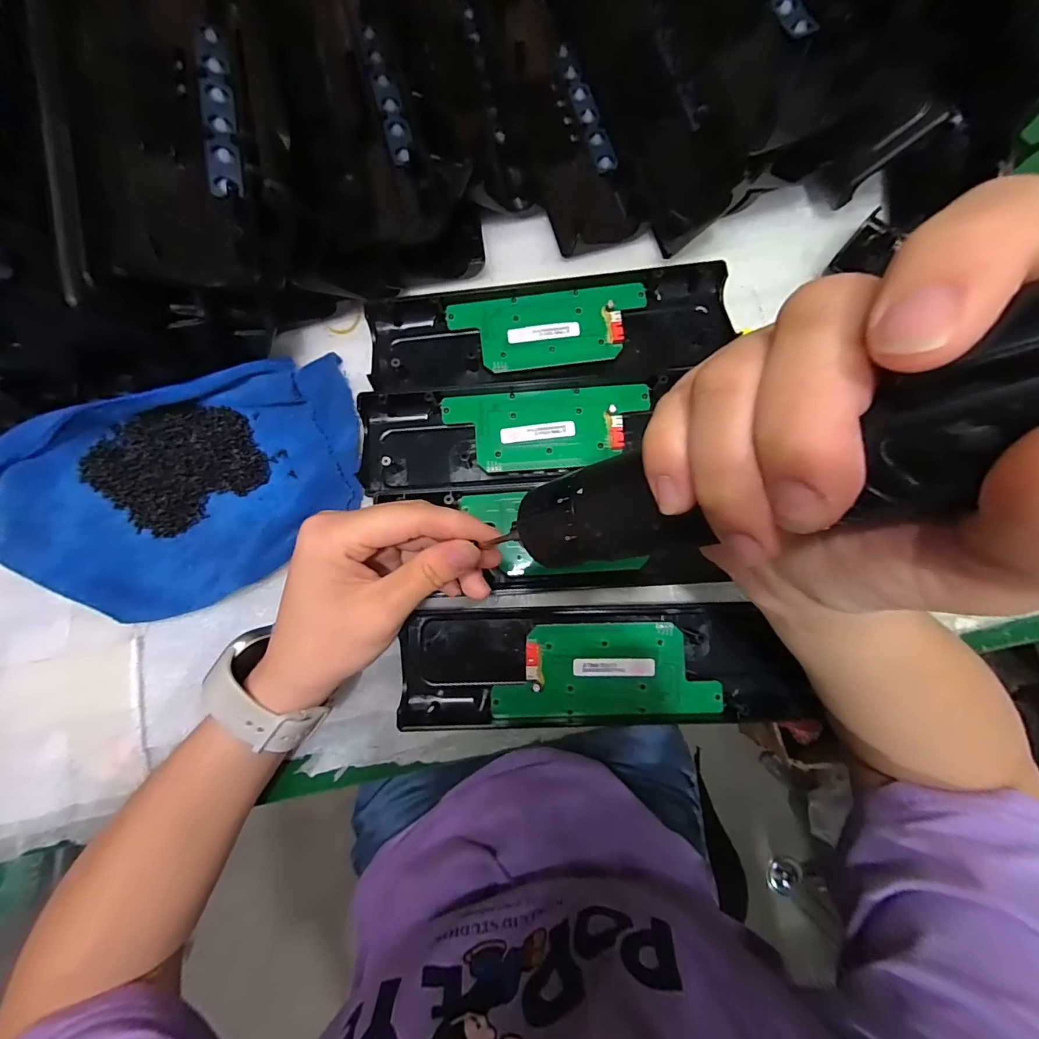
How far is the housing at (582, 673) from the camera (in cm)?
28.7
